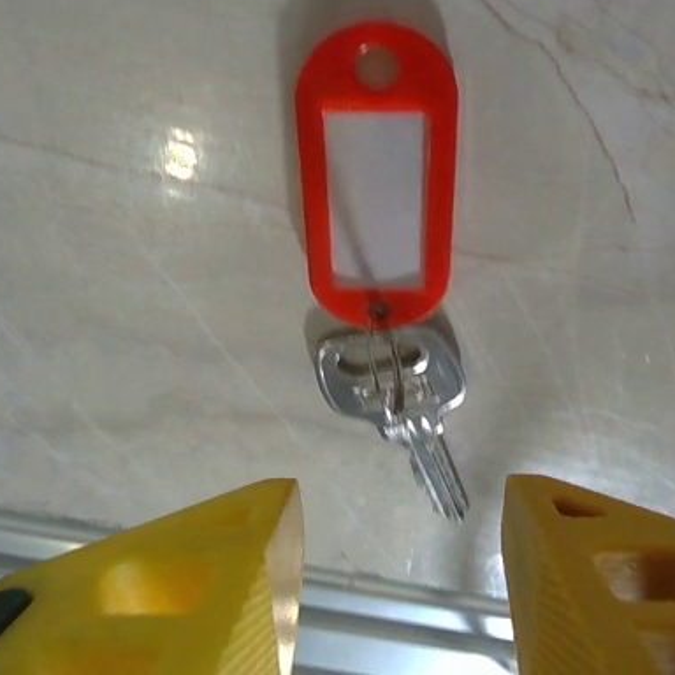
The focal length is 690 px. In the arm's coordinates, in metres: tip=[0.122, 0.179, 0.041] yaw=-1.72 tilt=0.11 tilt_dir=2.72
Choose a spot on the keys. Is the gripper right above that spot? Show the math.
Keys: at (394, 389)
Going straight down, the gripper lands at: (403, 361)
Gap right in the picture ≈ -0.002 m
Gap up in the picture ≈ -0.007 m
Picture right, in the arm's axes = (cos(yaw), sin(yaw)) = (cos(-1.72), sin(-1.72)) = (-0.149, -0.989)
Picture up, in the arm's axes = (-sin(yaw), cos(yaw)) = (0.989, -0.149)
Move = gap right * picture right + gap up * picture up = -0.002 * (-0.149, -0.989) + (-0.007) * (0.989, -0.149) = (-0.007, 0.003) m
Goal = tip + move = (0.122, 0.179) + (-0.007, 0.003) = (0.115, 0.182) m
Distance to move = sqrt((-0.007)^2 + 0.003^2) = 0.008 m
Lined up (within 0.02 m)? 0.008 < 0.02, so yes
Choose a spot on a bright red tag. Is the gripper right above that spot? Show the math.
Bright red tag: at (375, 192)
Going straight down, the gripper lands at: (403, 361)
Gap right in the picture ≈ -0.004 m
Gap up in the picture ≈ 0.033 m
Picture right, in the arm's axes = (cos(yaw), sin(yaw)) = (cos(-1.72), sin(-1.72)) = (-0.149, -0.989)
Picture up, in the arm's axes = (-sin(yaw), cos(yaw)) = (0.989, -0.149)
Move = gap right * picture right + gap up * picture up = -0.004 * (-0.149, -0.989) + 0.033 * (0.989, -0.149) = (0.033, -0.001) m
Goal = tip + move = (0.122, 0.179) + (0.033, -0.001) = (0.155, 0.178) m
Distance to move = sqrt(0.033^2 + (-0.001)^2) = 0.033 m
Lined up (within 0.02 m)? 0.033 >= 0.02, so no
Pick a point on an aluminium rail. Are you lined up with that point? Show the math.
Aluminium rail: at (362, 607)
Going straight down, the gripper lands at: (403, 361)
Gap right in the picture ≈ -0.011 m
Gap up in the picture ≈ -0.082 m
Picture right, in the arm's axes = (cos(yaw), sin(yaw)) = (cos(-1.72), sin(-1.72)) = (-0.149, -0.989)
Picture up, in the arm's axes = (-sin(yaw), cos(yaw)) = (0.989, -0.149)
Move = gap right * picture right + gap up * picture up = -0.011 * (-0.149, -0.989) + (-0.082) * (0.989, -0.149) = (-0.079, 0.023) m
Goal = tip + move = (0.122, 0.179) + (-0.079, 0.023) = (0.043, 0.202) m
Distance to move = sqrt((-0.079)^2 + 0.023^2) = 0.082 m
Lined up (within 0.02 m)? 0.082 >= 0.02, so no
